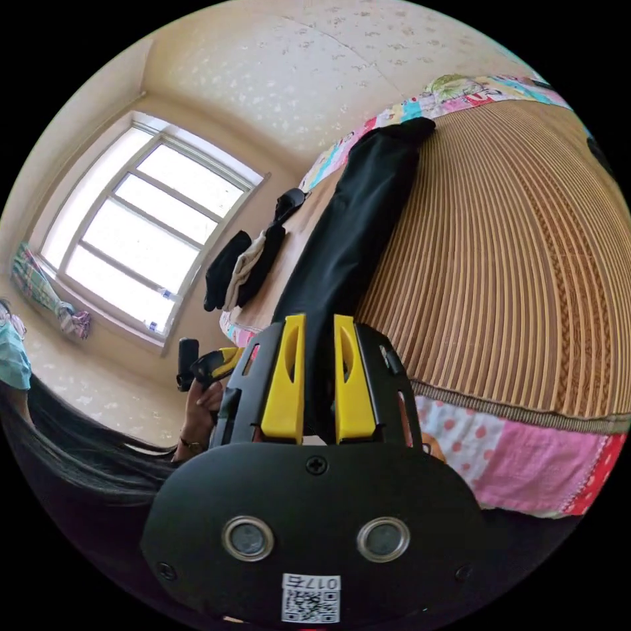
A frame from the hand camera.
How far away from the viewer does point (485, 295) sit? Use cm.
Around 12.3 cm
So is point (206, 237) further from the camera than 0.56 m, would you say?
Yes
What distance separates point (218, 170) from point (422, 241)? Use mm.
Around 1990 mm
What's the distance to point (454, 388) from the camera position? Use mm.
Around 112 mm
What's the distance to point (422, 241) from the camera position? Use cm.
Around 20.3 cm
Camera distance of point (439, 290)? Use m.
Around 0.161 m
